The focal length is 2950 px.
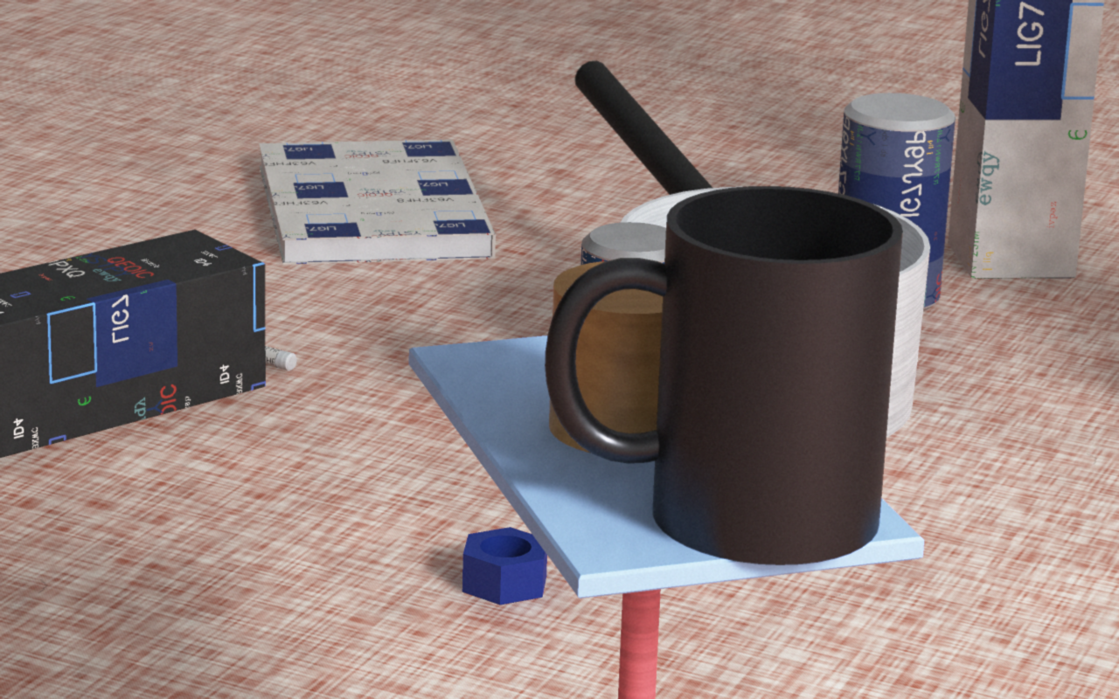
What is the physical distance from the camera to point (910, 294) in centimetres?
157.1

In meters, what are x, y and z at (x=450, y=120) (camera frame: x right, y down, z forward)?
(-0.078, -0.164, 2.107)

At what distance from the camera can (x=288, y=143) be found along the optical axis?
6.524 ft

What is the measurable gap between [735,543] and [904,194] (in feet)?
2.753

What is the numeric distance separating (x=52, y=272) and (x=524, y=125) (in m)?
0.589

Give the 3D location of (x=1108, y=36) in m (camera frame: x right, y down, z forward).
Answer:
(0.443, -0.253, 2.377)

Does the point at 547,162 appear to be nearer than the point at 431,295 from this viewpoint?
No

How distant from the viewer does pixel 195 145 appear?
2.033 metres

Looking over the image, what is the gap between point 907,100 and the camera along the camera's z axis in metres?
1.761

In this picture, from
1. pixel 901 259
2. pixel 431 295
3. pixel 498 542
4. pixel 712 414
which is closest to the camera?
pixel 712 414

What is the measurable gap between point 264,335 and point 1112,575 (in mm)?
483

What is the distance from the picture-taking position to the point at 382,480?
151.9 centimetres

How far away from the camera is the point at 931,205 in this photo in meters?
1.744

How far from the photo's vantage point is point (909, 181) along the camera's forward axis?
5.682ft

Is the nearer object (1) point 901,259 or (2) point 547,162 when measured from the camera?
(1) point 901,259

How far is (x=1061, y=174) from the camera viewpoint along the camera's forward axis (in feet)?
5.946

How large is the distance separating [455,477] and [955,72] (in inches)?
34.17
